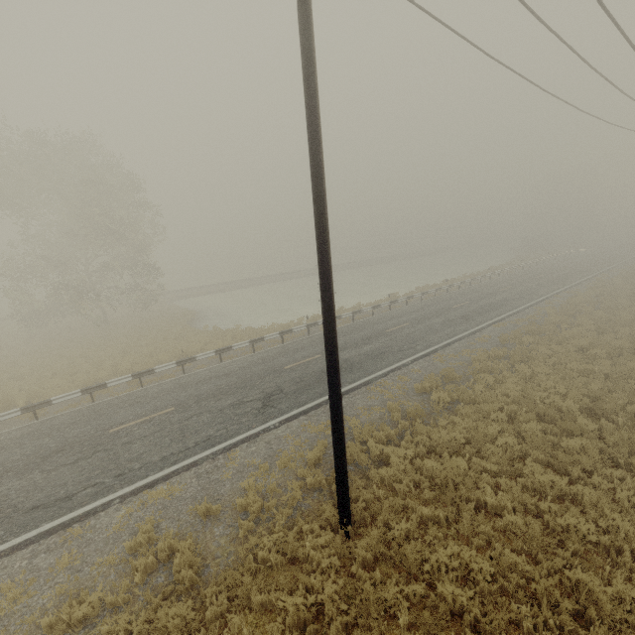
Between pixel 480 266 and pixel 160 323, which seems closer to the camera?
pixel 160 323

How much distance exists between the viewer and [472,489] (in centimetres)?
772

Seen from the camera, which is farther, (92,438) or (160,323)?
(160,323)

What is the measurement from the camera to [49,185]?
2525cm

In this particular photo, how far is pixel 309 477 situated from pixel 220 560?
2582 millimetres

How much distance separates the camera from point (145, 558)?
6.46 metres

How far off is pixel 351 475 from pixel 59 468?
8934 mm

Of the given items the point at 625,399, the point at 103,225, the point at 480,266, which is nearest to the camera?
the point at 625,399

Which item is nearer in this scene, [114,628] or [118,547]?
[114,628]

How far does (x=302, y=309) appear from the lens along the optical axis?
32250 mm

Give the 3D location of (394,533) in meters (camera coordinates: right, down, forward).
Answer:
(1.73, 4.85, 7.14)

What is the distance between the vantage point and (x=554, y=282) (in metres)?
29.5

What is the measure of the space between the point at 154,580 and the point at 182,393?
8.33 metres

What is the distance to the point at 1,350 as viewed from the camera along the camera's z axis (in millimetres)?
23938

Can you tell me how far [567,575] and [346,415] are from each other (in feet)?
22.4

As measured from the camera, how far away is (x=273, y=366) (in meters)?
16.0

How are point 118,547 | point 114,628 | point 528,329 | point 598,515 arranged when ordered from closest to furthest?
point 114,628
point 598,515
point 118,547
point 528,329

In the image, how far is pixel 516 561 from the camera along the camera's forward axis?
233 inches

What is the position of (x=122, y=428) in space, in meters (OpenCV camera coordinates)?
(-7.16, 4.06, 11.66)
